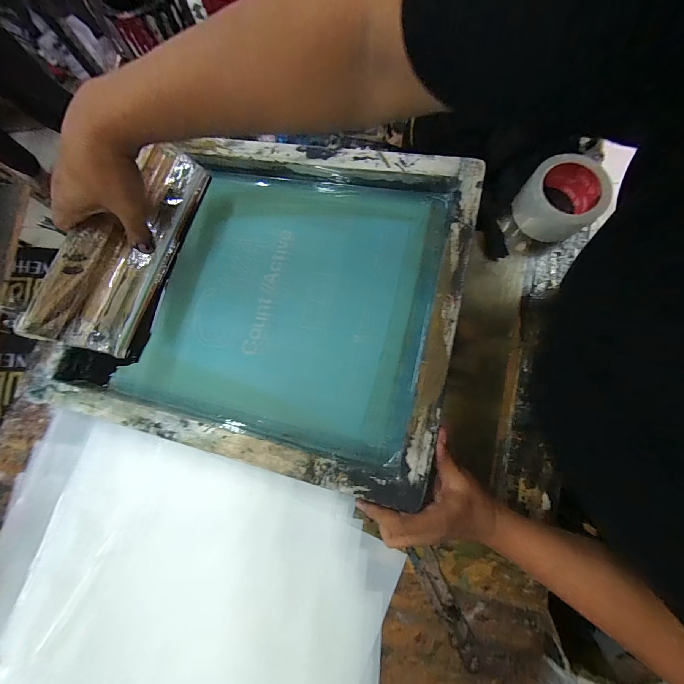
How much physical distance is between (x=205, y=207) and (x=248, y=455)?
361 millimetres

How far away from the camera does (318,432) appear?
1.127 ft

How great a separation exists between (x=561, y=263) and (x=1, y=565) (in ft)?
2.761

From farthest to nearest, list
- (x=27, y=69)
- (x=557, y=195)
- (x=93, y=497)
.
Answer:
1. (x=27, y=69)
2. (x=557, y=195)
3. (x=93, y=497)

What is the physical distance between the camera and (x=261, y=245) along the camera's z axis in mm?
407

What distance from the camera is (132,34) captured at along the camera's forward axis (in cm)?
35.8

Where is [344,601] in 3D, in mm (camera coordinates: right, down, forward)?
(3, 317, 353)

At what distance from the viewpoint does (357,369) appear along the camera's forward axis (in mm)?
351

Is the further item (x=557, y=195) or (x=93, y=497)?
(x=557, y=195)

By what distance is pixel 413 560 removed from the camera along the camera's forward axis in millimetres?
354

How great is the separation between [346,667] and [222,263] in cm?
53.4

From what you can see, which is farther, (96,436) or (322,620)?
(96,436)

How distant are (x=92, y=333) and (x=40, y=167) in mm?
1823

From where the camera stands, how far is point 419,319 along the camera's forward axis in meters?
0.351

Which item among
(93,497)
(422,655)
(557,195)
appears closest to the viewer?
(422,655)

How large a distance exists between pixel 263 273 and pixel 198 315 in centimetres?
11.0

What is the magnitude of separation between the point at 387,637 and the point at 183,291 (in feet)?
1.672

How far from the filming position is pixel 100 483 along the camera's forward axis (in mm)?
389

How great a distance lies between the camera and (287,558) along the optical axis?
0.359 meters

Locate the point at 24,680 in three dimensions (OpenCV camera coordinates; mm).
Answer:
(-353, 375, 321)

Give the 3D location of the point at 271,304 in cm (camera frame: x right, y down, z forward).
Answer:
(-9.5, -5.0, 38.7)

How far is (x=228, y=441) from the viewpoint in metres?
0.326

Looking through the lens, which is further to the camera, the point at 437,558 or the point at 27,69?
the point at 27,69
